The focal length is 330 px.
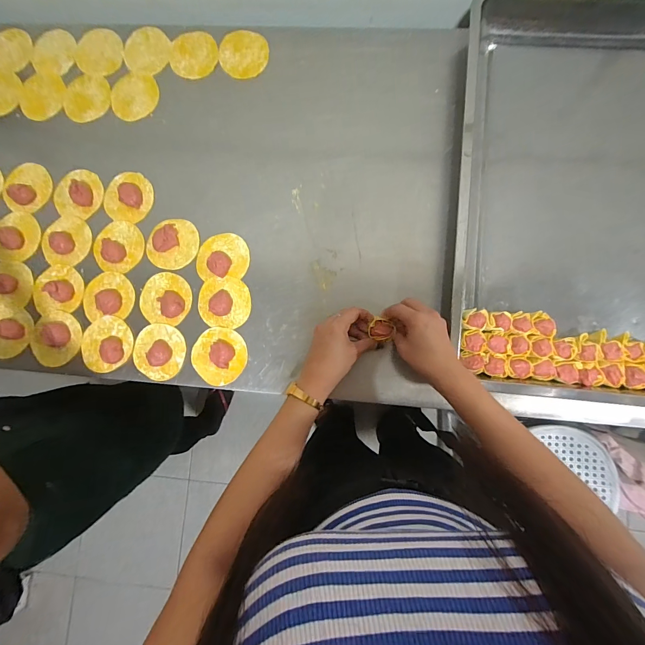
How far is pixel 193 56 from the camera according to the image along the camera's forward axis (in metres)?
0.560

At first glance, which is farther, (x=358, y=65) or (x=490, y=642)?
(x=358, y=65)

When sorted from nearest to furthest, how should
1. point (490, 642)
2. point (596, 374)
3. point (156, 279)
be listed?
point (490, 642) < point (596, 374) < point (156, 279)

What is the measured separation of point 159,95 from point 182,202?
193 mm

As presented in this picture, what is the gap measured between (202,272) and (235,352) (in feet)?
0.443

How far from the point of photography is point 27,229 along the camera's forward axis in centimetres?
54.3

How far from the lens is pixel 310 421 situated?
0.396 m

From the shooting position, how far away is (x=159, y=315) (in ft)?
1.712

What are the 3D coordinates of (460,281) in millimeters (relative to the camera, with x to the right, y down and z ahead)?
(186, -56, 450)

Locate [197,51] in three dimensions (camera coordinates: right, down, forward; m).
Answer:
(-0.210, -0.455, 0.561)

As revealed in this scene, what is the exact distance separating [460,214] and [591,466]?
723 mm

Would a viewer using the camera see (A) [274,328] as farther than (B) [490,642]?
Yes

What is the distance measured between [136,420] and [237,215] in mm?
442

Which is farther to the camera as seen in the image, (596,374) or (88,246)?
(88,246)

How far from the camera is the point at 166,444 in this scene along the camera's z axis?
739 mm

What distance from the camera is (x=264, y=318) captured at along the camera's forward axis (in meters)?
0.511

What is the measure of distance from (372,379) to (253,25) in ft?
2.017

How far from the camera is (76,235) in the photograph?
1.769 ft

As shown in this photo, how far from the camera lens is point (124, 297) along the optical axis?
527mm

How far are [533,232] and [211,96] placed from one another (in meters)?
0.557

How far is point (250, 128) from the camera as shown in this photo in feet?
1.812

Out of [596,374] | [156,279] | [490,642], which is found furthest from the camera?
[156,279]

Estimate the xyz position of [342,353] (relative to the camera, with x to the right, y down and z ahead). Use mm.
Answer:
(27, 40, 435)
